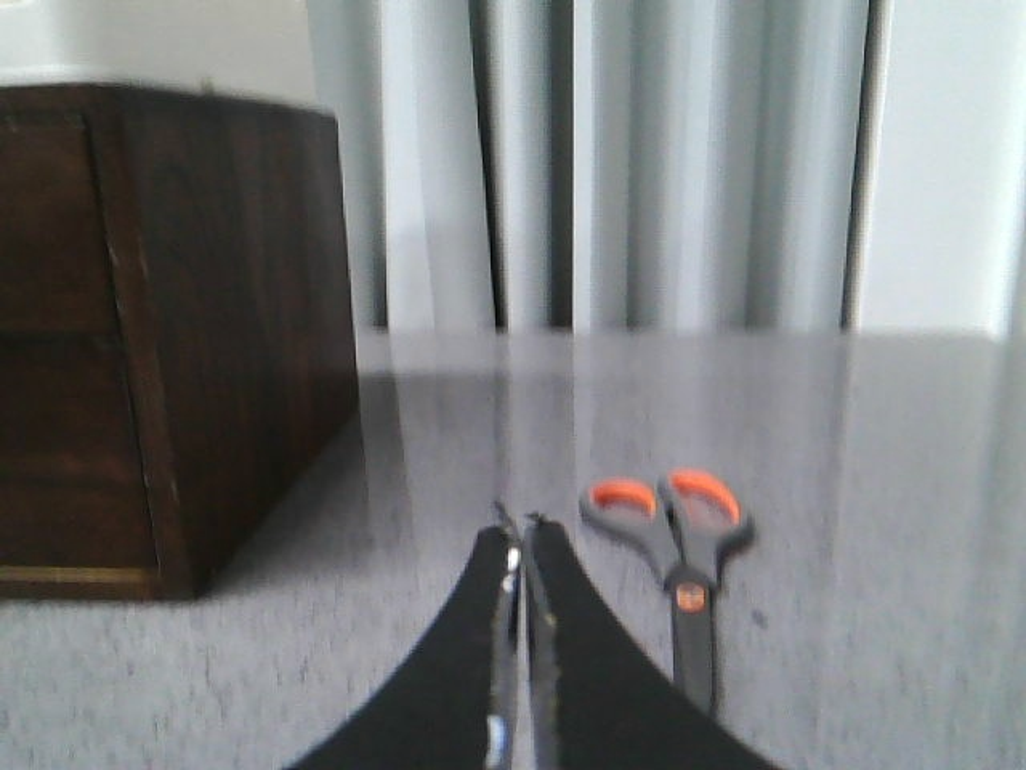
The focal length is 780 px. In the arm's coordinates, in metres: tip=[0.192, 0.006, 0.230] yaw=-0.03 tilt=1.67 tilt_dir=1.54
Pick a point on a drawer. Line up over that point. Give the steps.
Drawer: at (55, 265)
Going straight down, the gripper lands: below the picture
Offset right in the picture ≈ -0.162 m
Offset up in the picture ≈ 0.176 m
Picture right, in the arm's axes = (cos(yaw), sin(yaw)) = (cos(-0.03), sin(-0.03)) = (1.000, -0.030)
Picture up, in the arm's axes = (-sin(yaw), cos(yaw)) = (0.030, 1.000)
Move = offset right × picture right + offset up × picture up = -0.162 × (1.000, -0.030) + 0.176 × (0.030, 1.000) = (-0.157, 0.181) m
Target = tip + move = (0.192, 0.006) + (-0.157, 0.181) = (0.035, 0.187) m
Length of the move = √((-0.157)² + 0.181²) = 0.240 m
Lined up to begin with (within 0.02 m)? 0.240 ≥ 0.02, so no
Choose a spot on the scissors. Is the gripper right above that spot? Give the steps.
Scissors: at (685, 522)
Going straight down, the gripper lands: below the picture
Offset right in the picture ≈ 0.071 m
Offset up in the picture ≈ 0.226 m
Picture right, in the arm's axes = (cos(yaw), sin(yaw)) = (cos(-0.03), sin(-0.03)) = (1.000, -0.030)
Picture up, in the arm's axes = (-sin(yaw), cos(yaw)) = (0.030, 1.000)
Move = offset right × picture right + offset up × picture up = 0.071 × (1.000, -0.030) + 0.226 × (0.030, 1.000) = (0.078, 0.224) m
Target = tip + move = (0.192, 0.006) + (0.078, 0.224) = (0.270, 0.230) m
Length of the move = √(0.078² + 0.224²) = 0.237 m
Lined up (within 0.02 m)? 0.237 ≥ 0.02, so no
